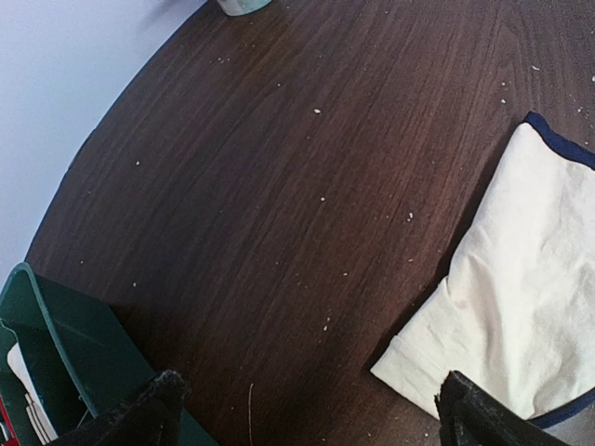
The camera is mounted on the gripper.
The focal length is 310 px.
Swinging the camera left or right would put the green divided organizer box at [84, 361] farther from the centre of view. Which is it? -> Right.
Assuming grippers parked at each side edge of the image and the closer one picks things up, will the right gripper pick up the green divided organizer box at [84, 361]? -> No.
